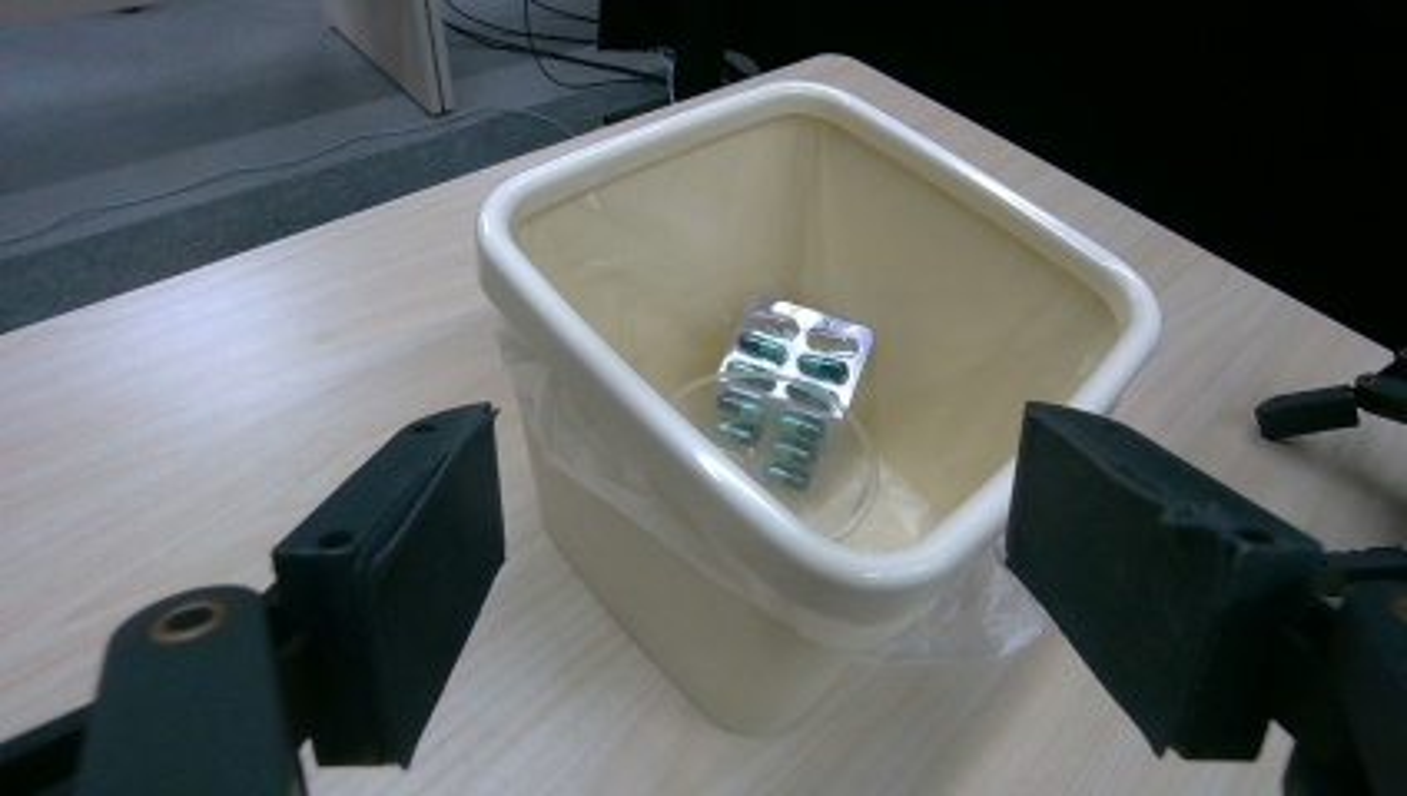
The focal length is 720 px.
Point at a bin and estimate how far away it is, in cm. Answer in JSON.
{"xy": [774, 194], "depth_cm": 28.7}
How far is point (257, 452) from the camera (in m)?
0.31
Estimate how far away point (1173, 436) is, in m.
0.39
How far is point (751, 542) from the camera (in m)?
0.15
